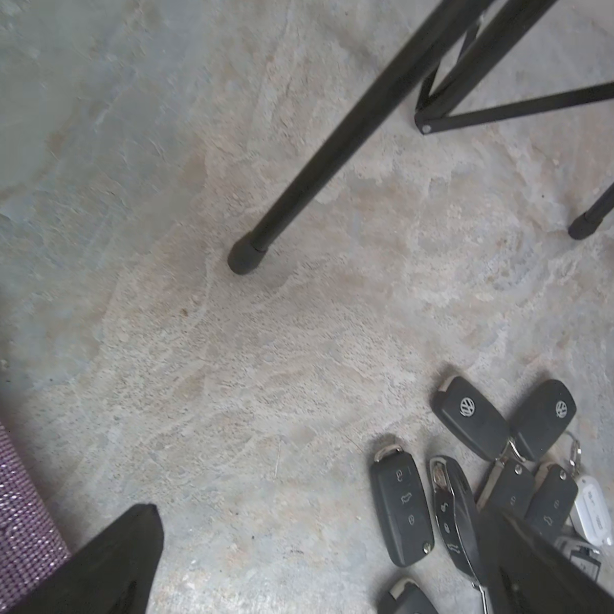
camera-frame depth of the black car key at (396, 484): 22.2 cm
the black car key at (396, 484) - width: 3.4 cm
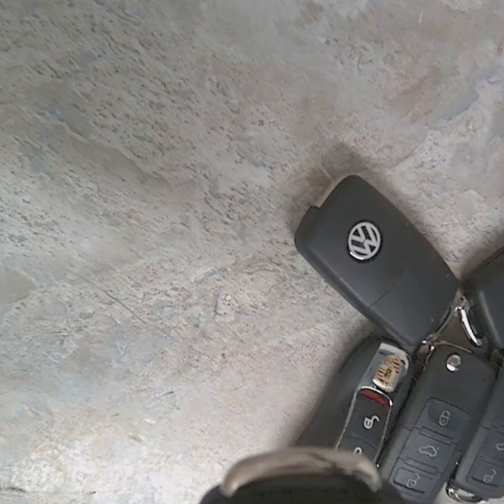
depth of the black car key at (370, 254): 17.9 cm
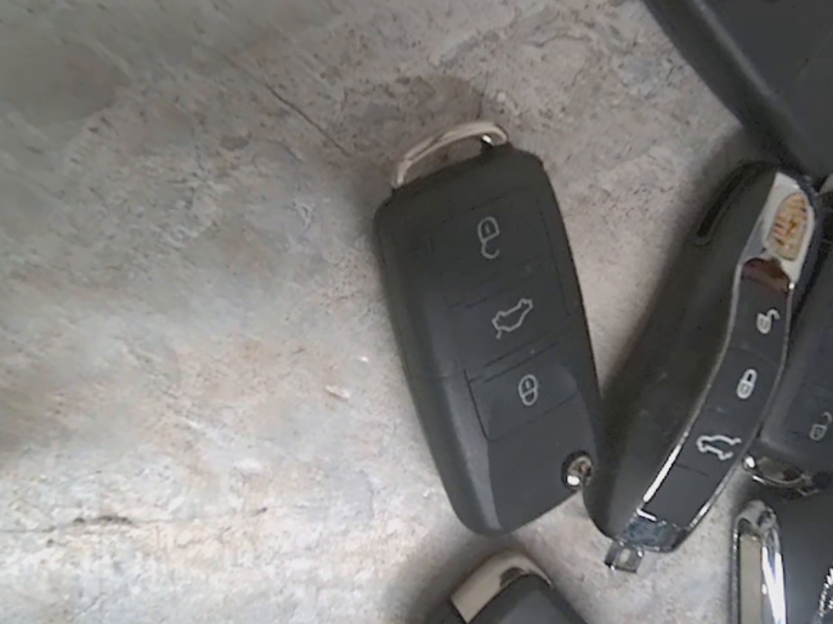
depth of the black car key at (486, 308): 13.6 cm
